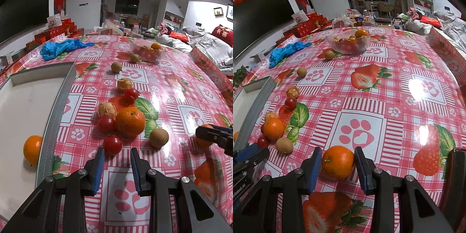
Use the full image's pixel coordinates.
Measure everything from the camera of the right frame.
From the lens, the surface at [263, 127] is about 146 mm away.
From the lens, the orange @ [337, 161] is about 95 mm away.
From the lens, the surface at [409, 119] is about 148 mm away.
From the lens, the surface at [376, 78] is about 202 mm away.
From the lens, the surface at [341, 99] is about 186 mm away.
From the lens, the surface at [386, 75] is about 204 mm away.
